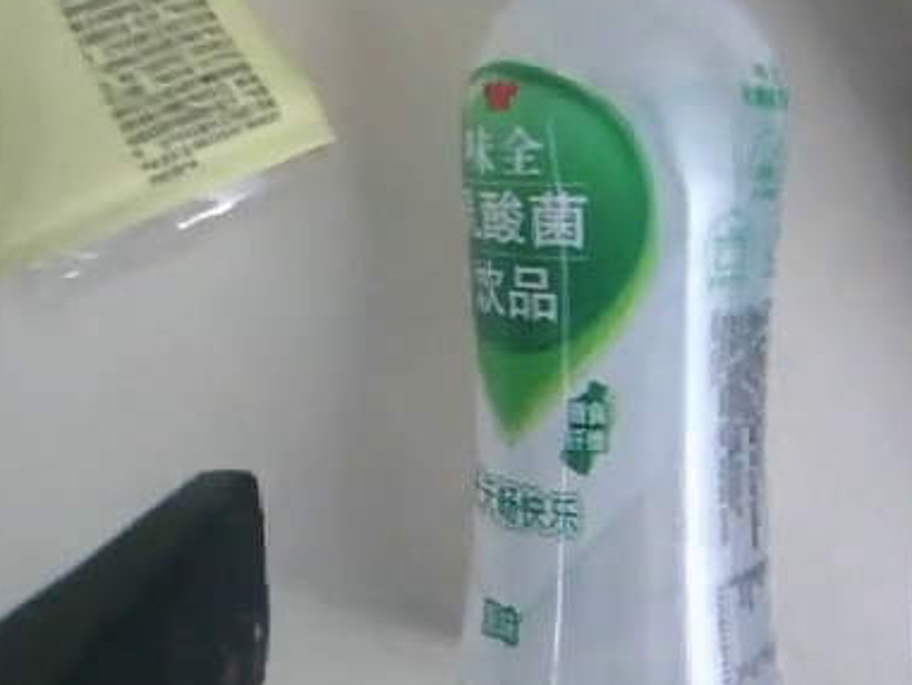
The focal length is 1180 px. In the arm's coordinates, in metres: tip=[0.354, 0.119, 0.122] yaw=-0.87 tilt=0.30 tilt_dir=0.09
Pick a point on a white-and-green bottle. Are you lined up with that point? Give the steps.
White-and-green bottle: pixel (597, 326)
Where the gripper would land: (499, 357)
Gap right in the image: about 0.015 m
Gap up in the image: about 0.007 m
Image right, in the arm's axes = (cos(yaw), sin(yaw)) = (cos(-0.87), sin(-0.87)) = (0.645, -0.764)
Image up, in the arm's axes = (-sin(yaw), cos(yaw)) = (0.764, 0.645)
Move = gap right * image right + gap up * image up = 0.015 * (0.645, -0.764) + 0.007 * (0.764, 0.645) = (0.015, -0.007) m
Goal = tip + move = (0.354, 0.119) + (0.015, -0.007) = (0.369, 0.112) m
Length of the move = sqrt(0.015^2 + (-0.007)^2) = 0.017 m
Lined up (within 0.02 m)? 0.017 < 0.02, so yes
